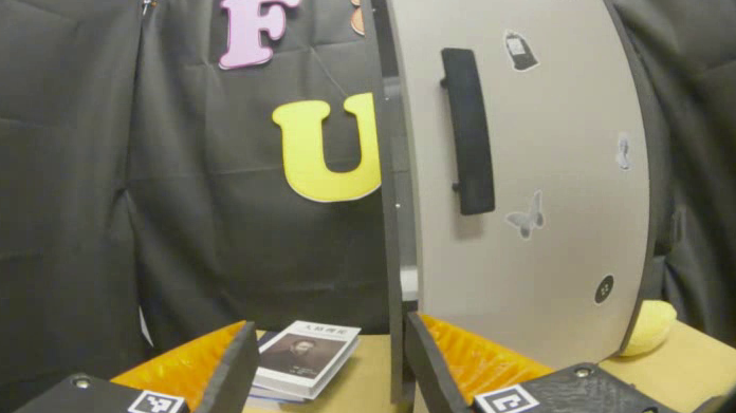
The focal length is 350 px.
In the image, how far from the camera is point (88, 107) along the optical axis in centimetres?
71.3

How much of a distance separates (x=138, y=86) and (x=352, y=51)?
76.3cm

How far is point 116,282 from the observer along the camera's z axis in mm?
796

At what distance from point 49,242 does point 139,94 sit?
0.65m

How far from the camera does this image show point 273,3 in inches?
37.32

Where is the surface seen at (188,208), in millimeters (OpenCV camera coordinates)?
(-543, 23, 931)

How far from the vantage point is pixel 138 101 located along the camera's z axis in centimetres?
89.9

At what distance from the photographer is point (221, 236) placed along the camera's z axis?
952mm

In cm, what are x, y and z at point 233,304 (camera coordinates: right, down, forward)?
(-41.6, 37.3, 98.4)

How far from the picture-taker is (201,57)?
3.085ft

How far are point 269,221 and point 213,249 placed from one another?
0.713 feet

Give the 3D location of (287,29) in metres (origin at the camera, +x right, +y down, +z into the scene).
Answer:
(-0.258, -0.663, 0.949)

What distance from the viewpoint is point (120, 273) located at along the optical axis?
81.7 cm

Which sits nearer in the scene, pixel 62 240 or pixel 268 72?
pixel 62 240

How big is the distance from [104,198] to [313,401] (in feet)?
2.81

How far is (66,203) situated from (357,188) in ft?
2.72

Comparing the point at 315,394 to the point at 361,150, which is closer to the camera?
the point at 315,394

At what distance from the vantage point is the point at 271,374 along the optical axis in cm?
54.9

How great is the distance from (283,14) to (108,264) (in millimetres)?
1095

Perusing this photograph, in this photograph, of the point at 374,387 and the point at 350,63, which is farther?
the point at 350,63

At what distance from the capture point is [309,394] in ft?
1.69
